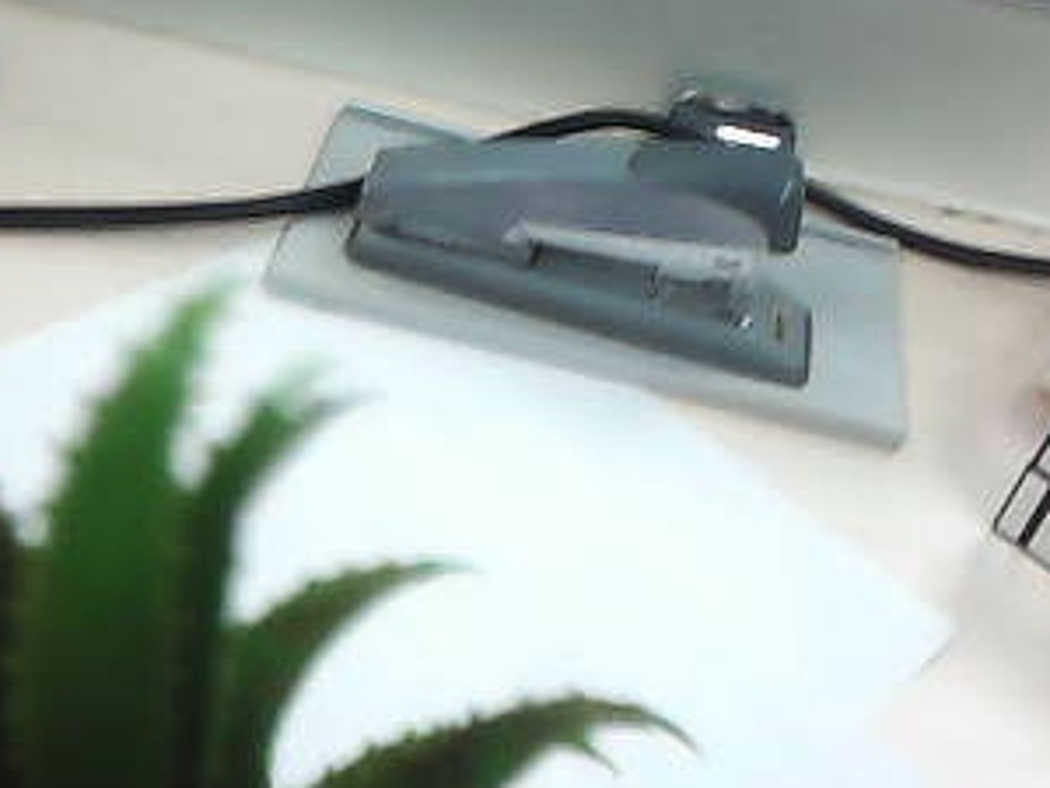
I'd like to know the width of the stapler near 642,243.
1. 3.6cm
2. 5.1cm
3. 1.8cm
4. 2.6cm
2

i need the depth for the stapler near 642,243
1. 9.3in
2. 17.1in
2

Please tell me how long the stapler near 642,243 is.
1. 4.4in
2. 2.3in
1

